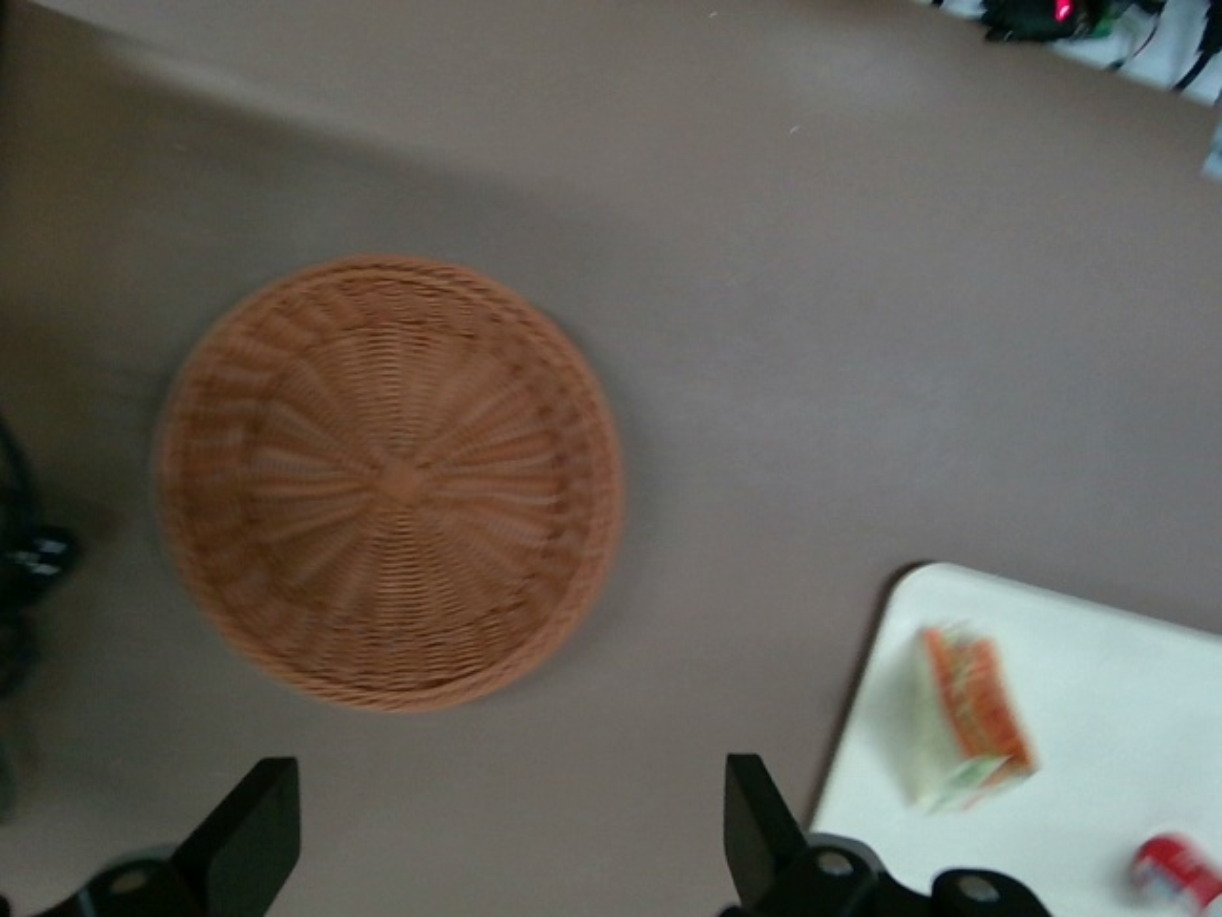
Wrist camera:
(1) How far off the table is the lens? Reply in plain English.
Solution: The lens's height over the table is 52.0 cm.
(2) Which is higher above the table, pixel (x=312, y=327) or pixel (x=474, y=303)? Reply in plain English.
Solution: Of pixel (x=312, y=327) and pixel (x=474, y=303), pixel (x=474, y=303) is higher.
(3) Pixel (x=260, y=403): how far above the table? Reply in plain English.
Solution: Measured up from the table, pixel (x=260, y=403) is at 1.7 cm.
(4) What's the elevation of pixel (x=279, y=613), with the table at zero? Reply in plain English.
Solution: Pixel (x=279, y=613) is 2.8 cm above the table.
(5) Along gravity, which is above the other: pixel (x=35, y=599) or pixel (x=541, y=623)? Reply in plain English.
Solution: The one that's higher is pixel (x=541, y=623).
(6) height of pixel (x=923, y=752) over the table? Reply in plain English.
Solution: Relative to the table, the height of pixel (x=923, y=752) is 1.6 cm.
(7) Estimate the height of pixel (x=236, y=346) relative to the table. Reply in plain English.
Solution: Pixel (x=236, y=346) is 3.9 cm above the table.
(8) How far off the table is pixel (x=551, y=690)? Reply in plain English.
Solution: Pixel (x=551, y=690) is 0.0 cm above the table.
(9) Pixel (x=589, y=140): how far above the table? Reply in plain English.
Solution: Relative to the table, the height of pixel (x=589, y=140) is 0.0 cm.
